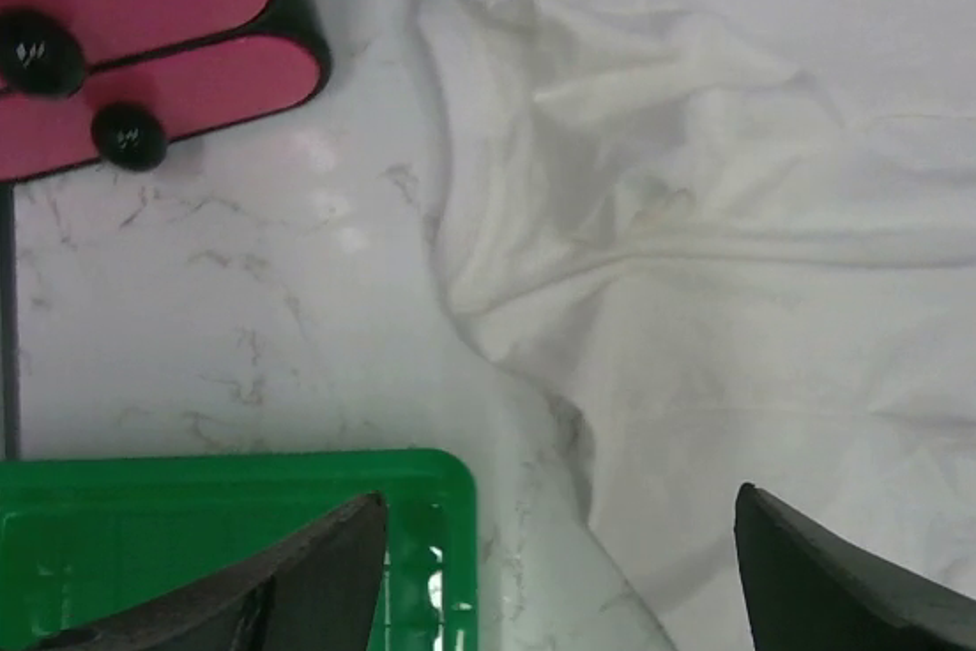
Operator: Measure the gap from the fingertips to the green tray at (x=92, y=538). In inches, please.
Robot: 11.1
Operator: sideways offset the white cloth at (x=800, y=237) vs gripper
In inches, please.
Robot: right 4.8
Operator: The white cloth — depth in inches?
Robot: 13.9
